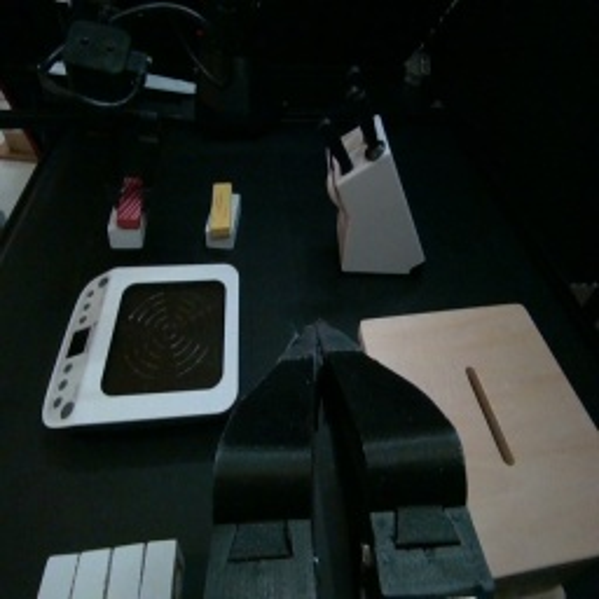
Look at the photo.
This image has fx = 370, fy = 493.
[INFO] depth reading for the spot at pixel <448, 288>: 17.6 in
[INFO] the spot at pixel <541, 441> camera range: 9.9 in
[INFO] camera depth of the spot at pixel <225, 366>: 13.5 in
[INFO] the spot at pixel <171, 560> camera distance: 9.3 in
